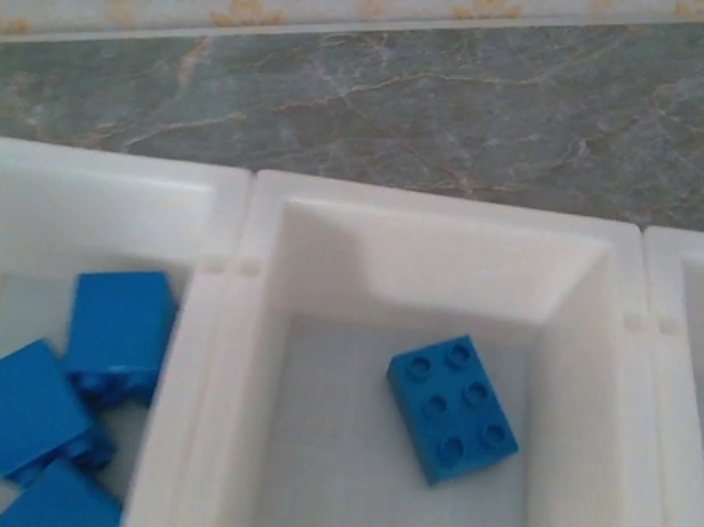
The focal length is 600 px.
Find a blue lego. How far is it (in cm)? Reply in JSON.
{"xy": [460, 433], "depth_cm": 21.3}
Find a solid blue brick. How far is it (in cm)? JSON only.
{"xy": [64, 521], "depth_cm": 18.2}
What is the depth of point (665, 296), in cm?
17.7
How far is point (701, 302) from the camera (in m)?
0.204
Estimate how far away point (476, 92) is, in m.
0.312
